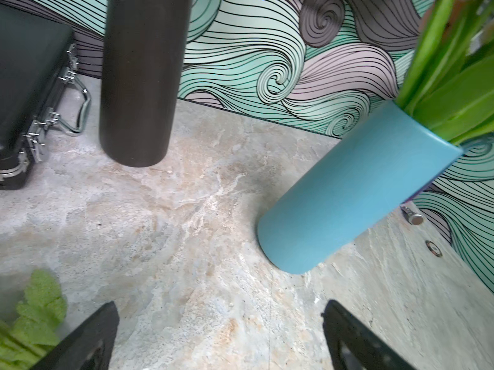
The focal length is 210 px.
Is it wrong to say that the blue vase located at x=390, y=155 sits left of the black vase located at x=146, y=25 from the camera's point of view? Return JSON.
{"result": "yes"}
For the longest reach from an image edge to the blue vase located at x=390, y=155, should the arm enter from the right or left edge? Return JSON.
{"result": "left"}
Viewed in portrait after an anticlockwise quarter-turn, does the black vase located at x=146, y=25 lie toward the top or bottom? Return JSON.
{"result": "bottom"}
